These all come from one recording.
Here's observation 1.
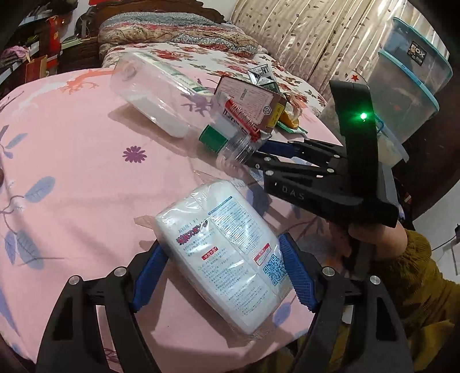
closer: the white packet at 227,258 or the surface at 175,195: the white packet at 227,258
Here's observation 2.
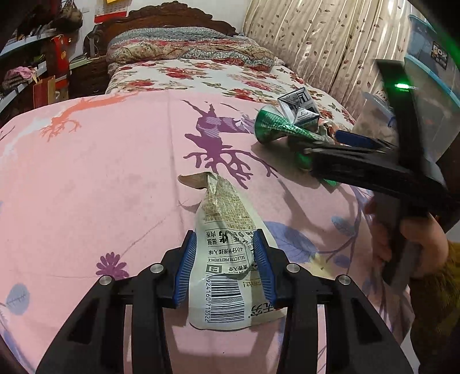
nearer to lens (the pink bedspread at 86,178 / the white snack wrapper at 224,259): the white snack wrapper
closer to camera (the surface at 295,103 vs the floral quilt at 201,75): the surface at 295,103
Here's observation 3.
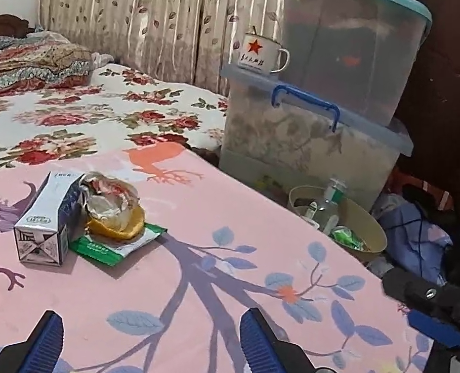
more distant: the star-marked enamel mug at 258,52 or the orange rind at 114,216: the star-marked enamel mug
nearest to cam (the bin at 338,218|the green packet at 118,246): the green packet
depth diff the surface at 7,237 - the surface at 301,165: -0.420 m
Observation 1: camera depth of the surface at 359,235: 0.115 m
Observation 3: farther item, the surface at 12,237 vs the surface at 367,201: the surface at 367,201
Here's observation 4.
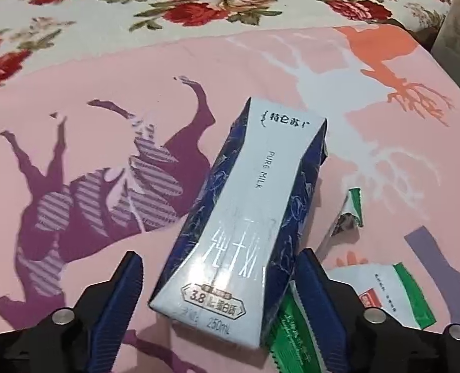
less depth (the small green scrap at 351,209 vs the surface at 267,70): the small green scrap at 351,209
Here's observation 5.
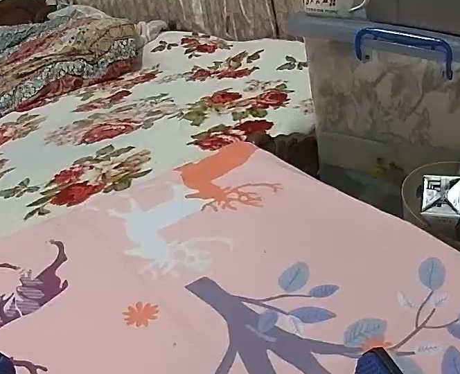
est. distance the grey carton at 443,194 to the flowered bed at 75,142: 0.835 m
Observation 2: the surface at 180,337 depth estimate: 0.083 m
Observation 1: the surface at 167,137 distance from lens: 0.196 m
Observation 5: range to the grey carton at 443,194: 0.407 m
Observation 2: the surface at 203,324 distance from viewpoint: 0.091 m
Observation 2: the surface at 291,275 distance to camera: 0.071 m
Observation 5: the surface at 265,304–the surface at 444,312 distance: 0.160 m
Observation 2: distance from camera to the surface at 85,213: 0.115 m
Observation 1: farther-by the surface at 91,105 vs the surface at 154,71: 0.033 m
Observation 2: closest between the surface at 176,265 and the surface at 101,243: the surface at 176,265
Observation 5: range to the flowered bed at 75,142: 0.983 m
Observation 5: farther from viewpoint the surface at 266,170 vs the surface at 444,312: the surface at 266,170
